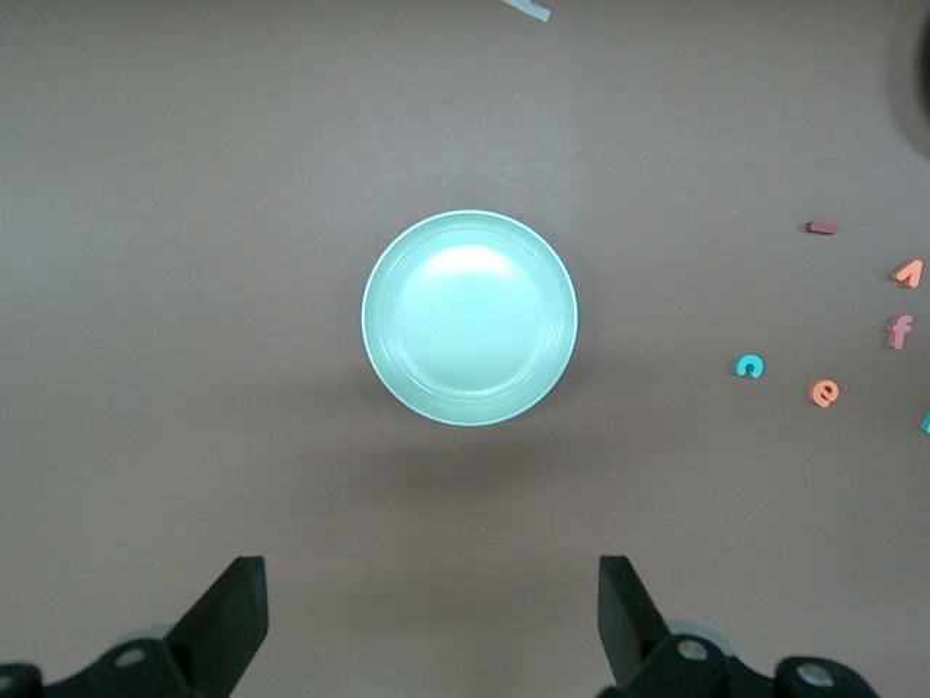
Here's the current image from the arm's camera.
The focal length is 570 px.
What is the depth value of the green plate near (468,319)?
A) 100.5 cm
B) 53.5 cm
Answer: B) 53.5 cm
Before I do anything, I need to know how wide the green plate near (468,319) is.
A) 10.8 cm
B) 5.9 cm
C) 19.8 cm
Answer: C) 19.8 cm
